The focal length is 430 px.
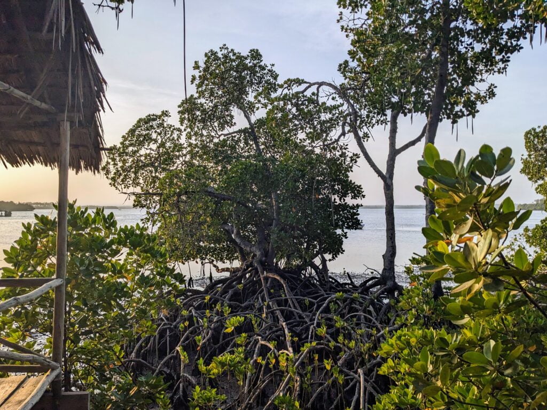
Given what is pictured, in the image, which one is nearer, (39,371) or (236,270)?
(39,371)

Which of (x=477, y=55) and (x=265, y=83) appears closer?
(x=477, y=55)

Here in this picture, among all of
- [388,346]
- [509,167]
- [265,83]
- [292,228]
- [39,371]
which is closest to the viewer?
[509,167]

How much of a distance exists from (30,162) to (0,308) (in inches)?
81.4

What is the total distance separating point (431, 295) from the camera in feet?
12.6

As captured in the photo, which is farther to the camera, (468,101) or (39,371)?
(468,101)

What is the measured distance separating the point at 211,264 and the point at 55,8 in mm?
6667

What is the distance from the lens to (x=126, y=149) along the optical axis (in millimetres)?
8172

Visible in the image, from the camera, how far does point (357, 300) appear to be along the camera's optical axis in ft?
18.2

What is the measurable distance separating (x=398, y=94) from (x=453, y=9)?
4.23 ft

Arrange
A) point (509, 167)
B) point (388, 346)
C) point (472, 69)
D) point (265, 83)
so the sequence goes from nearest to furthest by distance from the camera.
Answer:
point (509, 167)
point (388, 346)
point (472, 69)
point (265, 83)

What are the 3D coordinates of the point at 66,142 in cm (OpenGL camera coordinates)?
(-134, 41, -276)

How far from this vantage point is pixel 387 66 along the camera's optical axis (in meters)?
5.35

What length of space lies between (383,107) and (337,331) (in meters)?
2.97

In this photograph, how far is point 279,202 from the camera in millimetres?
6895

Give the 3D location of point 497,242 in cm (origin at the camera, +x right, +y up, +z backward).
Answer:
(59, -10, -112)

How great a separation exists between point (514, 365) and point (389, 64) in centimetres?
474

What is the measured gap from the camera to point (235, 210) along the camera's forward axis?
6.96 m

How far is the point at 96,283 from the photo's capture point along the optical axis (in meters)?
2.94

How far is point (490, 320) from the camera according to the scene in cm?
187

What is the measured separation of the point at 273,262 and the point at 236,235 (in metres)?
0.79

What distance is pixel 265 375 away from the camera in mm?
4840

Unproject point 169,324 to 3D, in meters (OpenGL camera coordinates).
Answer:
(-1.44, -1.65, -5.89)
